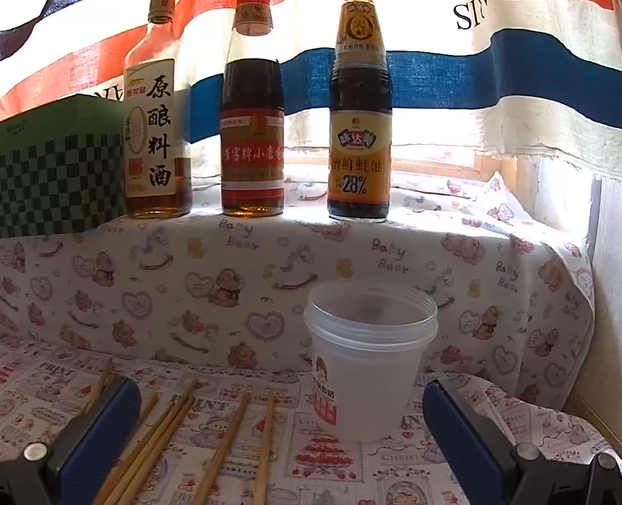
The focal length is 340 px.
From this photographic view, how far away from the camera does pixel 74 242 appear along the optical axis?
0.278m

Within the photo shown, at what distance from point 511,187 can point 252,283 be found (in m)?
0.360

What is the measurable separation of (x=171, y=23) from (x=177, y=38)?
0.070 ft

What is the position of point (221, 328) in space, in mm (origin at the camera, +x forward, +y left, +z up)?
(305, 86, -72)

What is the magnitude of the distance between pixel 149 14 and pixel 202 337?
0.351m

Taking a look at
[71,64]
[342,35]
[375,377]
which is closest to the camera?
[375,377]

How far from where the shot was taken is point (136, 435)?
0.667 feet

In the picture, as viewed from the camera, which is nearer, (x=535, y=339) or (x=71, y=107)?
(x=71, y=107)

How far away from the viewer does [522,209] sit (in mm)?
378

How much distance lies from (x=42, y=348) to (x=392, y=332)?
39.2 cm

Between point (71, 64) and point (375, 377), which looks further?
point (71, 64)

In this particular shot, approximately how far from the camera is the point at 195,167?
1.099 ft

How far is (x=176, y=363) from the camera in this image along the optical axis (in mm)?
311

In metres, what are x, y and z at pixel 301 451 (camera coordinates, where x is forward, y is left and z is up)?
(0.210, 0.005, -0.143)

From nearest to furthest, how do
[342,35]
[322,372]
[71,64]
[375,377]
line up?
1. [375,377]
2. [322,372]
3. [342,35]
4. [71,64]

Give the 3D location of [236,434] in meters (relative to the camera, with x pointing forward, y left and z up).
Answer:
(0.222, 0.055, -0.138)

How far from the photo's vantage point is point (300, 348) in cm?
31.1

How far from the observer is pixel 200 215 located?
31.5cm

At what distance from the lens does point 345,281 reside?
0.285m

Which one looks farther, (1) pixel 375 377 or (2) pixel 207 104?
(2) pixel 207 104

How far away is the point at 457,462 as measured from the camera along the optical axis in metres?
0.071

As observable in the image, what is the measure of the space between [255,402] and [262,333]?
67 mm

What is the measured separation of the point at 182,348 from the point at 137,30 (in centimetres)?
40.2
